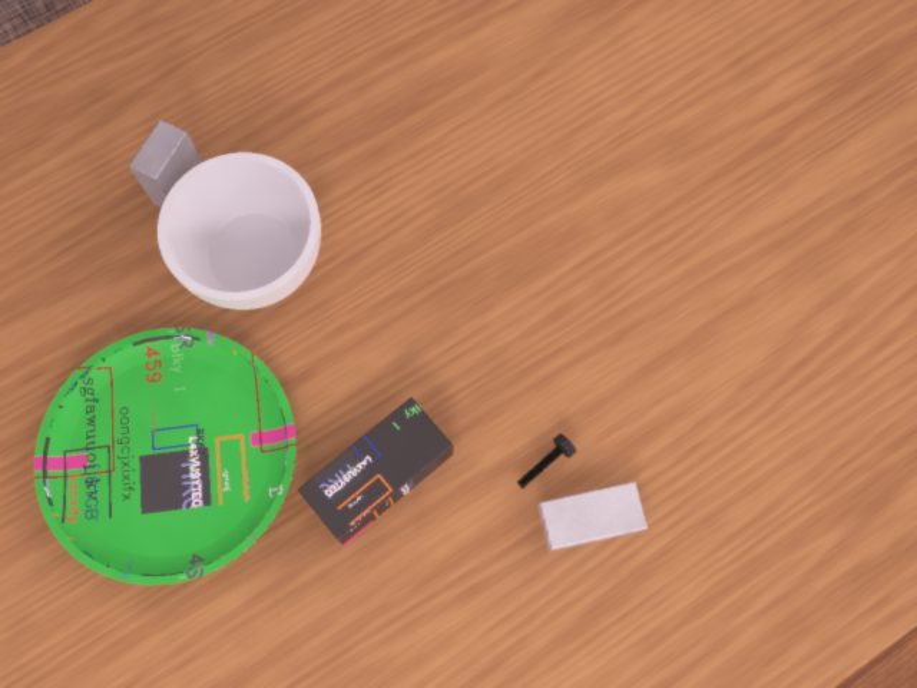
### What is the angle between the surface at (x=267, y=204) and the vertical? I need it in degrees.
35 degrees

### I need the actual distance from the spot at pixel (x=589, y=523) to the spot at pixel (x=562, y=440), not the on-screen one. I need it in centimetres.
4.9 cm

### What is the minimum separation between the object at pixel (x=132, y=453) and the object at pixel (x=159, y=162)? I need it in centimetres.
7.8 cm

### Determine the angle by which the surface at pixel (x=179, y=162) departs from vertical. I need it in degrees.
0 degrees

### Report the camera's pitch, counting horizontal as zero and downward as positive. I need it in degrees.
72 degrees

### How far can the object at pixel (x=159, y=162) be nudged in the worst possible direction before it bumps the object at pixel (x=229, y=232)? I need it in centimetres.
1.0 cm

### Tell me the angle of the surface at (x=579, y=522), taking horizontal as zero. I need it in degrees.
0 degrees

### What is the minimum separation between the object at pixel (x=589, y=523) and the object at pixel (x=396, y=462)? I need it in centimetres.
5.7 cm

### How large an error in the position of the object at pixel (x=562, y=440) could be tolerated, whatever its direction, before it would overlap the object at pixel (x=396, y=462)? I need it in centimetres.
4.0 cm

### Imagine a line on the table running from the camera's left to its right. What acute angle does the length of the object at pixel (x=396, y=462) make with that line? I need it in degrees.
40 degrees

